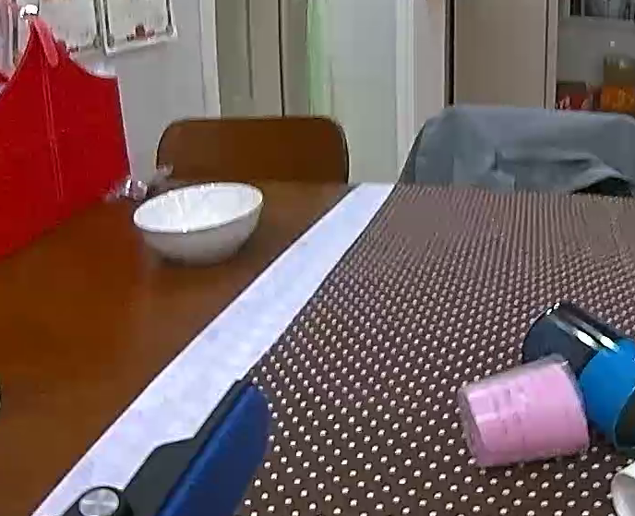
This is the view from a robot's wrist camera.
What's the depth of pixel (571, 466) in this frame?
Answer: 12.7 inches
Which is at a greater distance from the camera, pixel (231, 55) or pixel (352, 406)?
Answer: pixel (231, 55)
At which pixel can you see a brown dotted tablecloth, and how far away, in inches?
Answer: (377, 352), 18.6 inches
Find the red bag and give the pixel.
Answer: (17, 147)
